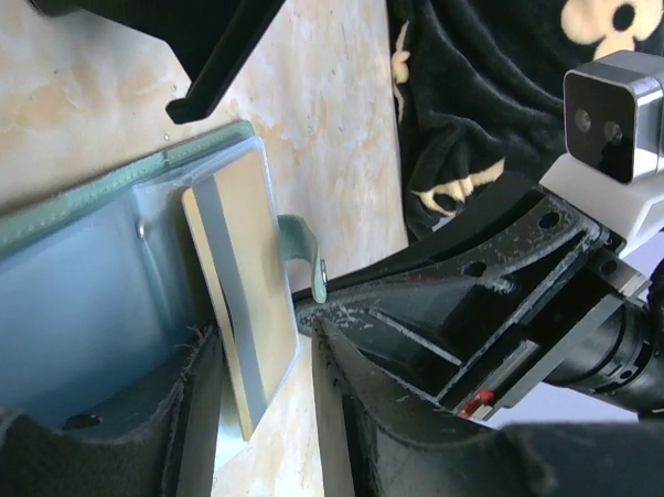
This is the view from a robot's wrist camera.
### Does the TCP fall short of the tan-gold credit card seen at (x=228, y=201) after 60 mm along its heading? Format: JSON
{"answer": false}

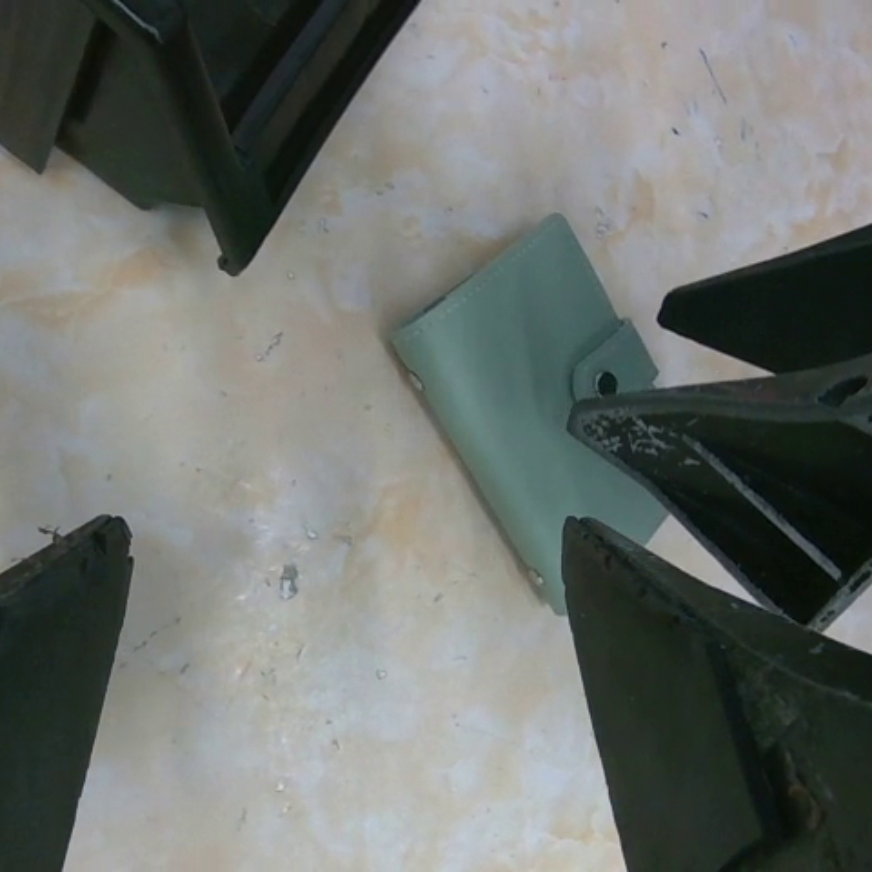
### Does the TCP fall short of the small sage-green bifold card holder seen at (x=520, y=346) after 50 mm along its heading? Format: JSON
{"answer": true}

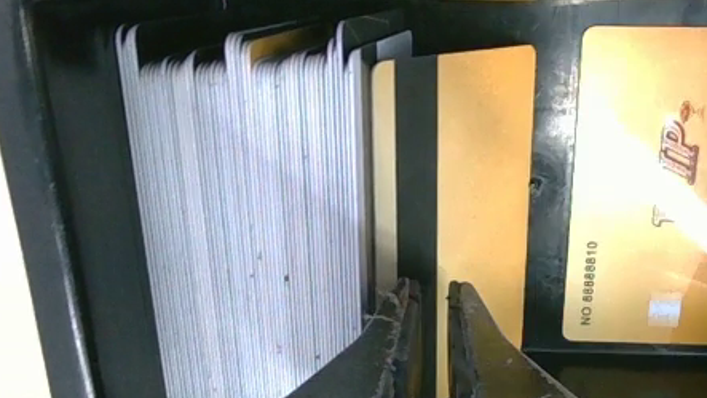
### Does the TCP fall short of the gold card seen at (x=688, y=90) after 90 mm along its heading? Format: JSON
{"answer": false}

